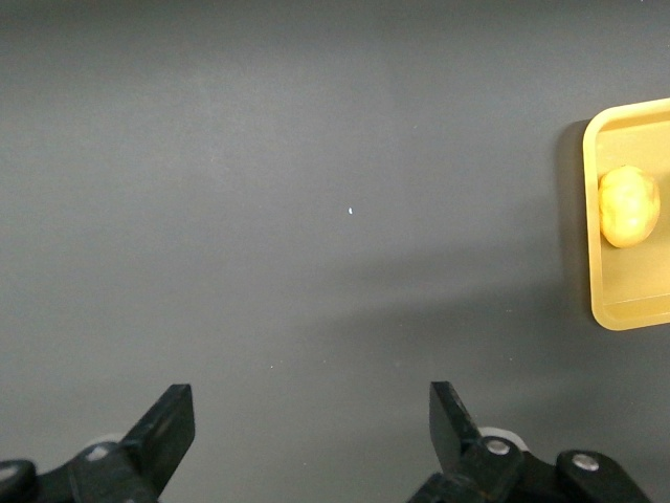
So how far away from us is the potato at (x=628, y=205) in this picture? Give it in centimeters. about 44.2 centimeters
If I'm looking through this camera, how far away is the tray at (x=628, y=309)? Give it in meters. about 0.502 meters
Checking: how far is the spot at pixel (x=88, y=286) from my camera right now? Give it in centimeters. about 48.6 centimeters
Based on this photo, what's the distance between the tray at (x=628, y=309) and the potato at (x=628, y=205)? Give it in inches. about 5.6 inches
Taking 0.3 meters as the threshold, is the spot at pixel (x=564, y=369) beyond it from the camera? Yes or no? yes
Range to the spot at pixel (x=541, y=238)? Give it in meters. about 0.493 meters
